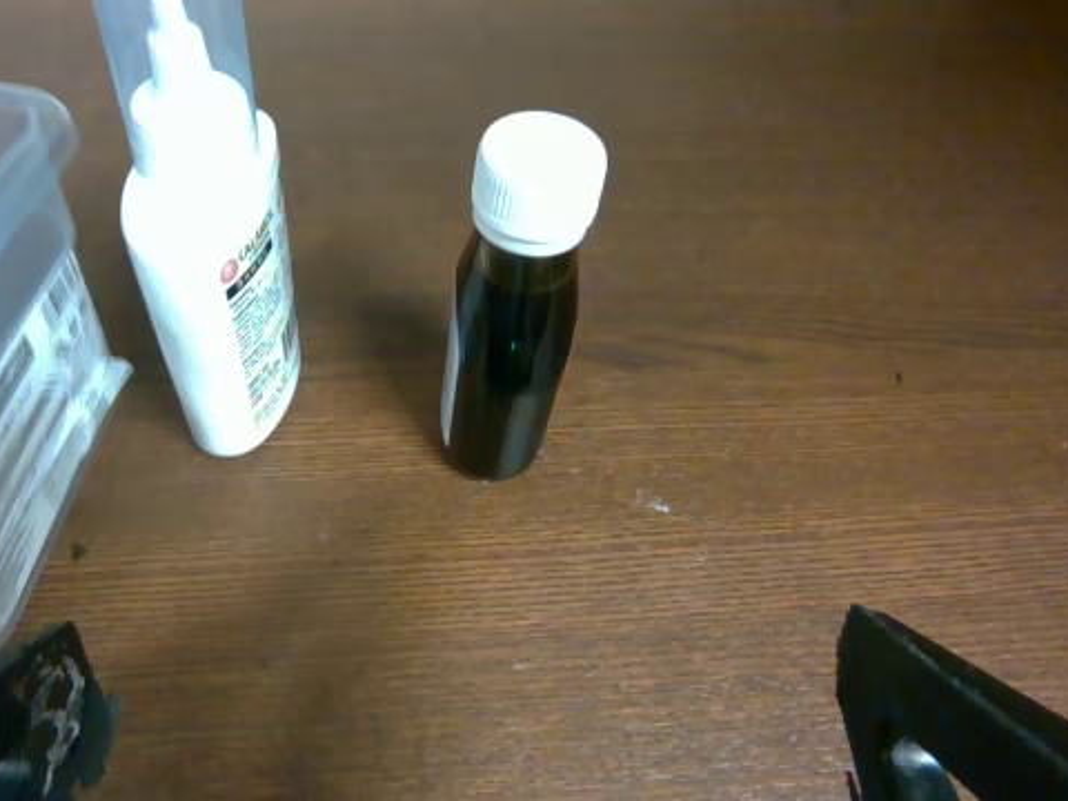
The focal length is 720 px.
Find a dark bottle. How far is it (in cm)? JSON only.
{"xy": [541, 165], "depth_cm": 16.3}
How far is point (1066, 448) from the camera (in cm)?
26.3
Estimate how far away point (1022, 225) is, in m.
0.343
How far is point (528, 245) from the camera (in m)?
0.169
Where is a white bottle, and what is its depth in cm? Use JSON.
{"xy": [201, 210], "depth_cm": 16.8}
